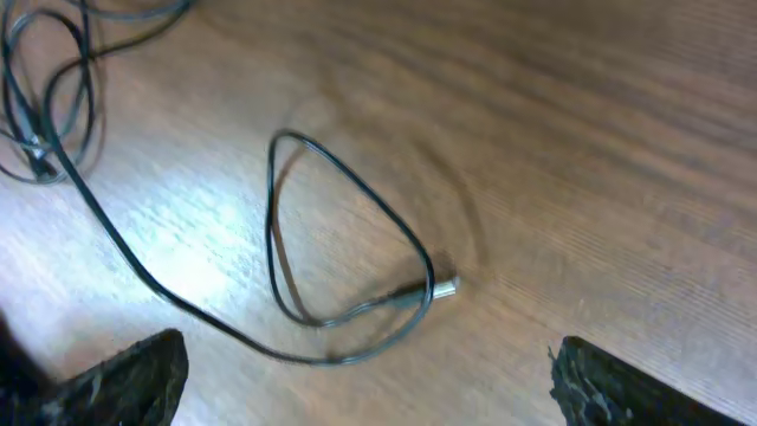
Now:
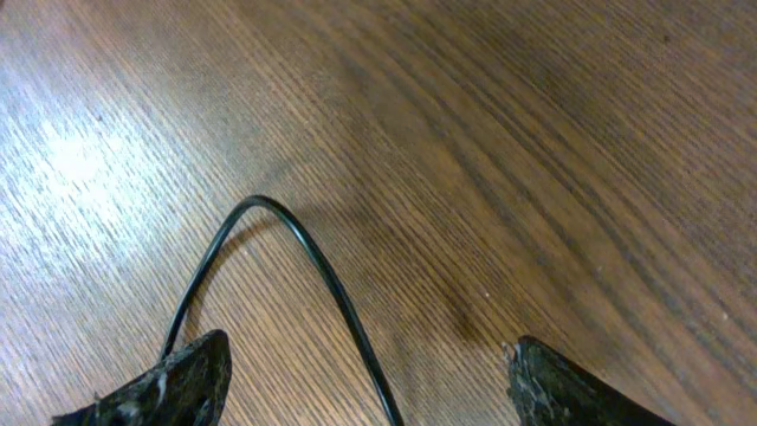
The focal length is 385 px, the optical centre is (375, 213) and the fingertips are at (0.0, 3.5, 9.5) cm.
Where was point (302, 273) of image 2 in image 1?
[327, 176]
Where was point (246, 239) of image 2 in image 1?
[287, 172]
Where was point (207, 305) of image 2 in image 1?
[281, 222]
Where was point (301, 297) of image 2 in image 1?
[332, 190]
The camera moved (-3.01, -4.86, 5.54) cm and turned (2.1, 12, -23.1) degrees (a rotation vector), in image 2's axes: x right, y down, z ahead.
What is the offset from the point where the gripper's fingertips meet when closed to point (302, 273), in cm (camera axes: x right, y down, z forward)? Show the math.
In image 1: (327, 176)
Lens distortion: small
Corrected for the turn = (327, 176) rotated by (-2.1, -12, 23.1) degrees = (261, 156)
Disparity in y = 156 − 273 = -117 px
Pixels from centre = 156 − 213 = -57 px
Depth = (focal length × move down − pixels from centre × move ahead) / disparity = (385 × (-4.86) − (-57) × 5.54) / (-117) = (-1871.1 − (-315.78)) / (-117) = -1555.32 / (-117) = 13.3 cm
Right of the camera = (x − centre x) × depth / focal length = (302 − 375) × 13.3 / 385 = -2.5 cm
Down from the camera = (y − centre y) × depth / focal length = (273 − 213) × 13.3 / 385 = 2.1 cm
From the fingertips = (right, down, depth) − fingertips = (-2.5, 2.1, 13.3) − (0.0, 3.5, 9.5) = (-2.5, -1.4, 3.8) cm
Would the fingertips close on that exact spot? no
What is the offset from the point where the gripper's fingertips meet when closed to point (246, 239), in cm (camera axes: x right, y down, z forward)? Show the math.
In image 1: (287, 172)
Lens distortion: small
Corrected for the turn = (287, 172) rotated by (-2.1, -12, 23.1) degrees = (222, 134)
Disparity in y = 134 − 239 = -105 px
Pixels from centre = 134 − 213 = -79 px
Depth = (focal length × move down − pixels from centre × move ahead) / disparity = (385 × (-4.86) − (-79) × 5.54) / (-105) = (-1871.1 − (-437.66)) / (-105) = -1433.44 / (-105) = 13.7 cm
Right of the camera = (x − centre x) × depth / focal length = (246 − 375) × 13.7 / 385 = -4.6 cm
Down from the camera = (y − centre y) × depth / focal length = (239 − 213) × 13.7 / 385 = 0.9 cm
From the fingertips = (right, down, depth) − fingertips = (-4.6, 0.9, 13.7) − (0.0, 3.5, 9.5) = (-4.6, -2.6, 4.2) cm
Would the fingertips close on that exact spot? no
